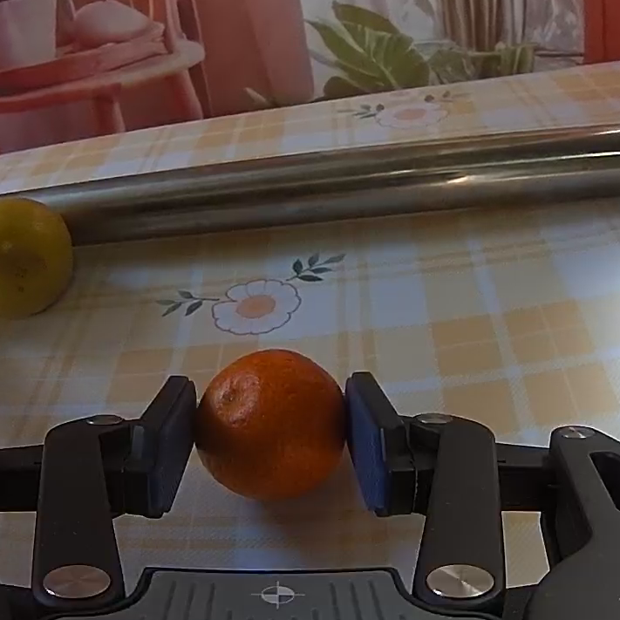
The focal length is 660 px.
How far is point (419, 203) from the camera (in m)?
0.247
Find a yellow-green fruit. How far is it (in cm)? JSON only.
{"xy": [11, 248], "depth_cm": 23.1}
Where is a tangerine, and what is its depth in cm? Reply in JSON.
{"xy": [268, 425], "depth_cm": 12.2}
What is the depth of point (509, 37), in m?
0.593
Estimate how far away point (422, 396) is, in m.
0.180
